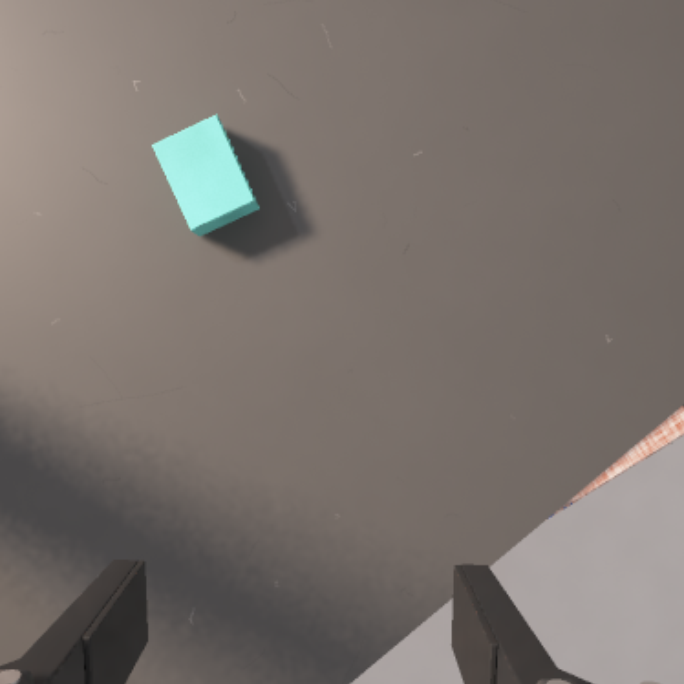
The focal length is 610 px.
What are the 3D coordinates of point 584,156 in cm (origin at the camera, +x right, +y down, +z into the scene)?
(11.5, -8.8, 30.3)

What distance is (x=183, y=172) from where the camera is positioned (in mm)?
278

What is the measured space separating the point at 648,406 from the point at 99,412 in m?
0.274

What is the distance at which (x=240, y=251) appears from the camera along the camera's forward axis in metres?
0.299

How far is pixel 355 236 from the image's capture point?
0.987ft

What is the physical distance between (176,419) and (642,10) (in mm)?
294

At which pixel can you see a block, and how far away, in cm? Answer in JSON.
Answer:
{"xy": [205, 176], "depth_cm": 27.8}

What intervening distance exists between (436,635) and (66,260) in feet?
2.830

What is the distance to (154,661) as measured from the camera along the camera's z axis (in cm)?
30.6

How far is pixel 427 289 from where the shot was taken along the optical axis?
0.303 m

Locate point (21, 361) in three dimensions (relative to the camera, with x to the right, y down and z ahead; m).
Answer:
(-0.160, 0.009, 0.298)

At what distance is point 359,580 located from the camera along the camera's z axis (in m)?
0.307

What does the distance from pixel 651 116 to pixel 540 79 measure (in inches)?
2.20

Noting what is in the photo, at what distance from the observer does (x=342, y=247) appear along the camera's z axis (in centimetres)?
30.1

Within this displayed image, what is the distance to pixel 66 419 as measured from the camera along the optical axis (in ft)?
0.983
